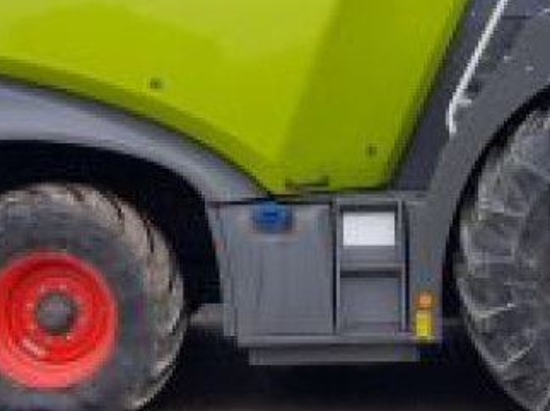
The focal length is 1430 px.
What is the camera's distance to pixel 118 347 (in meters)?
5.56

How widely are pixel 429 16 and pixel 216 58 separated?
85 centimetres

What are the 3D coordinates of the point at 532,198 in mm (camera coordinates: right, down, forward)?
(954, -25, 5282)

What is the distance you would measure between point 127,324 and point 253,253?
0.56m

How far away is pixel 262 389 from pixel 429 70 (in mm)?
1769

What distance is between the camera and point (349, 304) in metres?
5.53

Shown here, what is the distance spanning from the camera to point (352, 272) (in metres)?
5.53

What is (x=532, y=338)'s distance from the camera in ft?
17.4

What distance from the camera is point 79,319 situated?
5.62 meters

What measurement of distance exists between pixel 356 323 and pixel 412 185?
618 mm

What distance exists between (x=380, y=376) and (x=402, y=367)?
23 cm

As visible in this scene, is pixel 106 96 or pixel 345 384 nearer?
pixel 106 96

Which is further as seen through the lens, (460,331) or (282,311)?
(460,331)

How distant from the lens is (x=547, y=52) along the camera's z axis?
212 inches

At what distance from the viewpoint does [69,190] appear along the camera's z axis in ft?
18.5

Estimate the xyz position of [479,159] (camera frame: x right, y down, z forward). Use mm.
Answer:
(780, -176, 5434)

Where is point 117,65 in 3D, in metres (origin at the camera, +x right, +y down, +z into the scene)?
(-0.60, -0.54, 5.45)

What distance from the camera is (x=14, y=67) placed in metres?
5.51

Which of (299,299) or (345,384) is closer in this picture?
(299,299)

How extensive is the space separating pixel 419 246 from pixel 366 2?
958 millimetres

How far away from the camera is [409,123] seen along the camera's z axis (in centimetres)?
563
